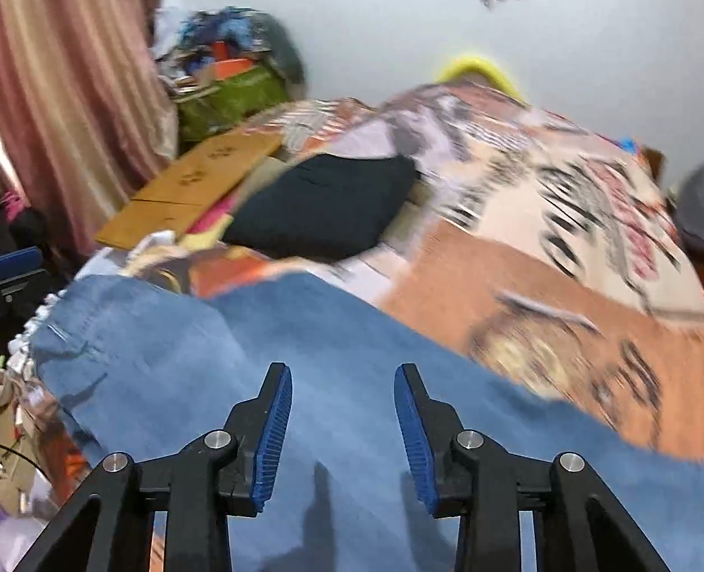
Not the pixel distance, the real one: how far is the jeans @ 350,368 from the bed @ 631,312 (centimetres)? Reply in plain English.
=> The distance is about 32.3 cm.
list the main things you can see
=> Blue denim-like fabric, a folded dark cloth, a flat brown cardboard-like piece, a printed bedspread, a curtain, a yellow arch and a pile of stuff at the back.
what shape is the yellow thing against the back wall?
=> a curved arch
Looking at this photo, what's the depth of the jeans @ 350,368 (centimetres)? Reply in plain English.
=> Depth: 23.1 cm.
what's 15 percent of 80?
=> 15 percent of 80 is 12.
Let me know the depth of the bed @ 631,312. Use centimetres. Reply in plain English.
=> Somewhere near 29.5 cm.
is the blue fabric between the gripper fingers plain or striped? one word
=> plain
